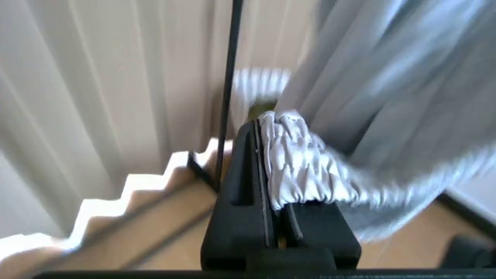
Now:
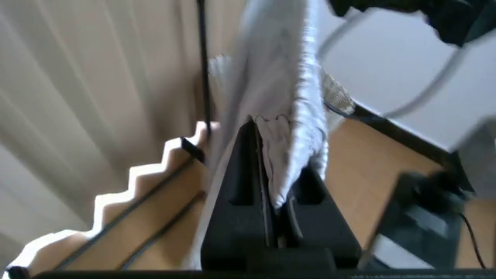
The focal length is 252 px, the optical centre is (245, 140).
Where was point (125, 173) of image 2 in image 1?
[121, 181]
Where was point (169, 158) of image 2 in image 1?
[171, 176]
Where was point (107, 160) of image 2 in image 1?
[103, 163]
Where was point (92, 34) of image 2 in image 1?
[113, 16]
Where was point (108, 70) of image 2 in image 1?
[123, 61]
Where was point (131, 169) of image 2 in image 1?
[129, 176]
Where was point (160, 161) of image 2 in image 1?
[161, 173]
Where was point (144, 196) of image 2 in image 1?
[136, 214]
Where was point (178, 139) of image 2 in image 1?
[186, 155]
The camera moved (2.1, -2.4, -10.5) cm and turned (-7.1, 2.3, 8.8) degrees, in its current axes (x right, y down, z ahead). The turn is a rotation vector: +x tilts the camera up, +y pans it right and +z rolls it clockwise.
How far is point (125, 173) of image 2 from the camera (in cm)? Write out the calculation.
In image 1: (121, 181)
Lens distortion: small
Without the rotation = (121, 181) rotated by (7.1, -2.3, -8.8) degrees = (116, 169)
Parallax in x = 116 - 125 = -9 px, too small to triangulate
Depth ≈ 90.1 cm
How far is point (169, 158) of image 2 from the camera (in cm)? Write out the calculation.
In image 1: (171, 176)
Lens distortion: small
Without the rotation = (171, 176) rotated by (7.1, -2.3, -8.8) degrees = (165, 157)
Parallax in x = 165 - 169 = -4 px, too small to triangulate
Depth ≈ 109.2 cm
